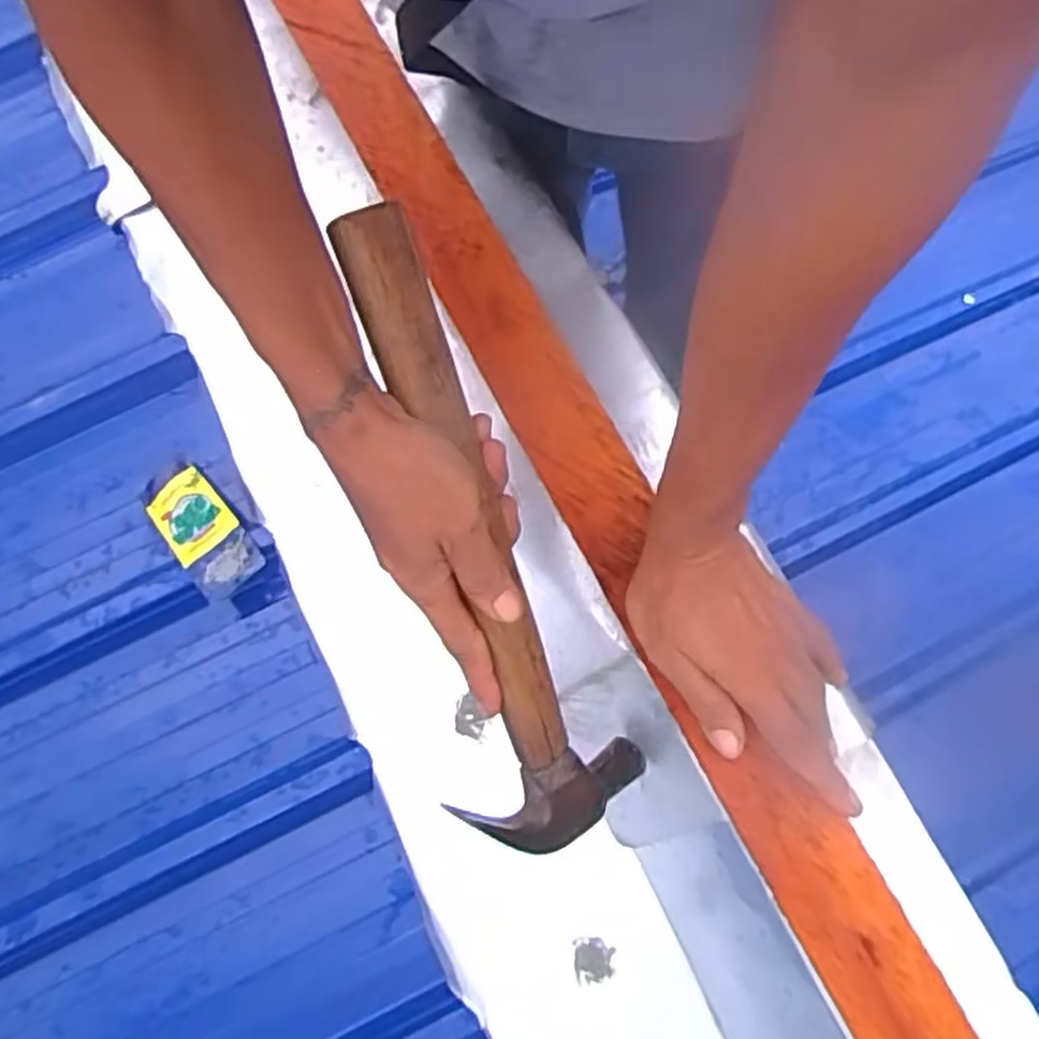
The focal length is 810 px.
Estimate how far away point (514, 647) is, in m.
0.399
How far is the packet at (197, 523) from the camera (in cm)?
84.0
